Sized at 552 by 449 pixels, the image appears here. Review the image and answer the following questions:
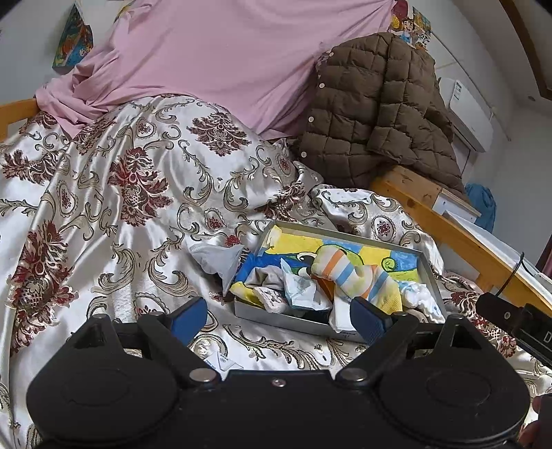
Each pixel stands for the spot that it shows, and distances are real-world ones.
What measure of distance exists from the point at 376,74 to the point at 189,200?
737 millimetres

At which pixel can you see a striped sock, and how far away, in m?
[355,275], 0.353 m

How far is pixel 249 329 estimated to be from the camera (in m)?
0.34

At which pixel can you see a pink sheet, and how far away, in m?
[224, 58], 0.845 m

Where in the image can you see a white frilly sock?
[420,296]

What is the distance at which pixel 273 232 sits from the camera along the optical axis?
55.6 centimetres

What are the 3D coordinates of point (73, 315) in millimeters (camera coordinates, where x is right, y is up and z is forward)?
(-236, -88, 214)

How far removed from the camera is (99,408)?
0.04 meters

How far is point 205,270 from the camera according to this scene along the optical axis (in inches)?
16.16

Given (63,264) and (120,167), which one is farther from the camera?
(120,167)

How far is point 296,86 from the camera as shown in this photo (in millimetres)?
1003

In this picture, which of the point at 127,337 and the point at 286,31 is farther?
the point at 286,31

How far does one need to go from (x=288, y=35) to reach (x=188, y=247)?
1.05 meters

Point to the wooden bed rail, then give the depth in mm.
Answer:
(449, 223), 561 mm

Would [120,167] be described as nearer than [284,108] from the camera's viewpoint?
Yes

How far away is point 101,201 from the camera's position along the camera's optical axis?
0.36 meters

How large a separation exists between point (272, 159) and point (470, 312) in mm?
610

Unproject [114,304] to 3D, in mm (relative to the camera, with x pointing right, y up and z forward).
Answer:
(-200, -79, 257)

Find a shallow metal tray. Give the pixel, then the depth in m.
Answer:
(254, 311), 0.357 m

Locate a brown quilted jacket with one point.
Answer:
[376, 114]

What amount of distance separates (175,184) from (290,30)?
3.080 feet

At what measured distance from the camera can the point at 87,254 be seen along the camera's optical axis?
11.28 inches

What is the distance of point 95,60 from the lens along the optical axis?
18.83 inches
